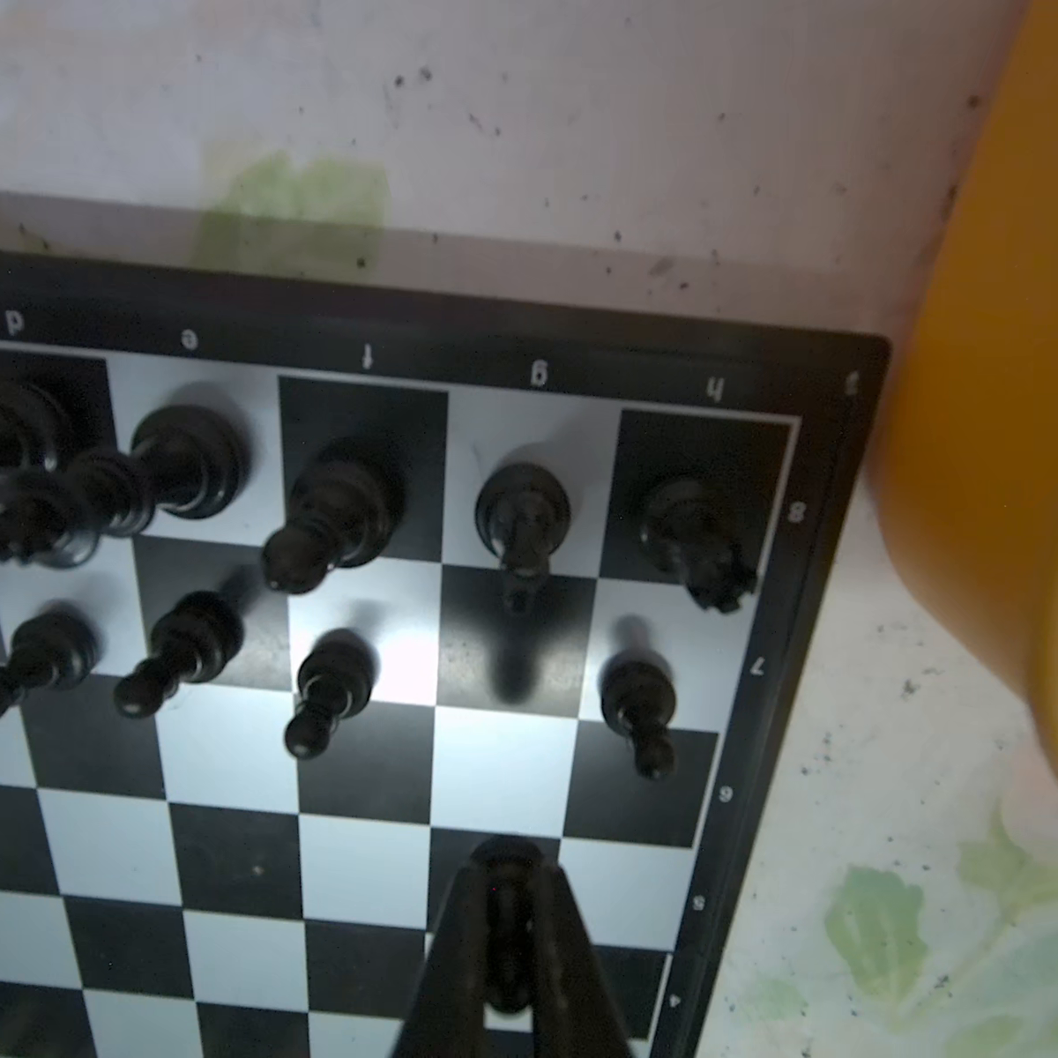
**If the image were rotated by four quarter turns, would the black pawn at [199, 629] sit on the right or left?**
left

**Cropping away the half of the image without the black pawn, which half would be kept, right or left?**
left

